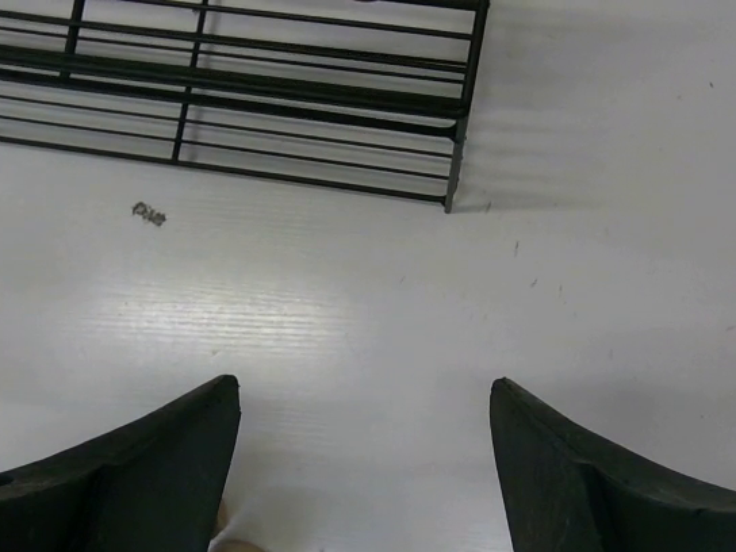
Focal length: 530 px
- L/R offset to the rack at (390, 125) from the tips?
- right: 0.9 cm
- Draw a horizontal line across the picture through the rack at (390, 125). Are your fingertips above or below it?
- below
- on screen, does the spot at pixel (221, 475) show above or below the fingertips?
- below
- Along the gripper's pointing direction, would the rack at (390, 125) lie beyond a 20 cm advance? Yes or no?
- yes
